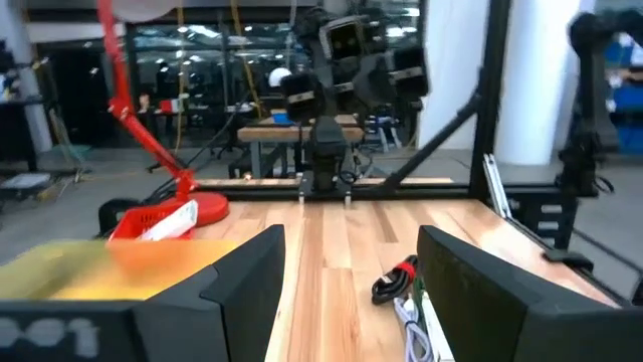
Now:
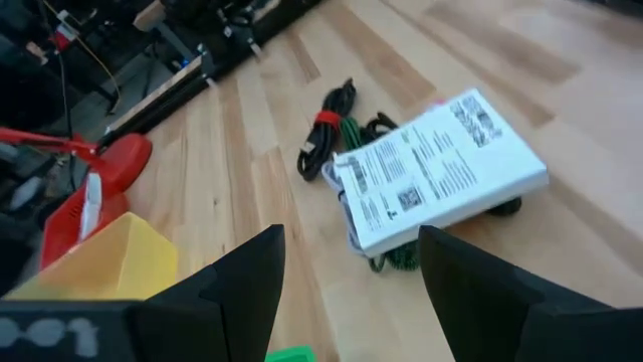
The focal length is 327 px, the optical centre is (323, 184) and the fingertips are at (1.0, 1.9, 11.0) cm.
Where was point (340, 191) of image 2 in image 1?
[409, 320]
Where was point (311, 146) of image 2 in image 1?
[389, 280]
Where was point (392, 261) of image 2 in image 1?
out of view
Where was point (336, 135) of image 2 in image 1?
[409, 283]
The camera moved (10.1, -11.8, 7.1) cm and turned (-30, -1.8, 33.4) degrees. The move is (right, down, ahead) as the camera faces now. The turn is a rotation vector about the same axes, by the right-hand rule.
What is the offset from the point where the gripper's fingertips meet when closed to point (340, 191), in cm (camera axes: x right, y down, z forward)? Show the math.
In image 1: (409, 320)
Lens distortion: small
With the camera's turn undone = (409, 320) rotated by (30, 1.8, -33.4) degrees = (428, 81)
Parallax in y = 81 - 191 = -110 px
Pixels from centre = 81 - 184 = -103 px
Depth = (focal length * move down - pixels from centre * move ahead) / parallax = (327 * (-11.8) - (-103) * 7.1) / (-110) = (-3858.6 - (-731.3)) / (-110) = -3127.3 / (-110) = 28.4 cm
Right of the camera = (x - centre x) * depth / focal length = (340 - 323) * 28.4 / 327 = 1.5 cm
Down from the camera = (y - centre y) * depth / focal length = (191 - 184) * 28.4 / 327 = 0.6 cm
From the fingertips = (right, down, depth) - fingertips = (1.5, 0.6, 28.4) - (1.0, 1.9, 11.0) = (0.5, -1.3, 17.4) cm
If I closed now, would that point be between the fingertips? no
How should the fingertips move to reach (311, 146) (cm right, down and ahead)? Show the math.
In image 1: (389, 280)
Lens distortion: small
With the camera's turn undone = (389, 280) rotated by (30, 1.8, -33.4) degrees = (393, 57)
Parallax in y = 57 - 146 = -89 px
Pixels from centre = 57 - 184 = -127 px
Depth = (focal length * move down - pixels from centre * move ahead) / parallax = (327 * (-11.8) - (-127) * 7.1) / (-89) = (-3858.6 - (-901.7)) / (-89) = -2956.9 / (-89) = 33.2 cm
Right of the camera = (x - centre x) * depth / focal length = (311 - 323) * 33.2 / 327 = -1.2 cm
Down from the camera = (y - centre y) * depth / focal length = (146 - 184) * 33.2 / 327 = -3.9 cm
From the fingertips = (right, down, depth) - fingertips = (-1.2, -3.9, 33.2) - (1.0, 1.9, 11.0) = (-2.2, -5.8, 22.2) cm
If I closed now, would that point be between the fingertips? no
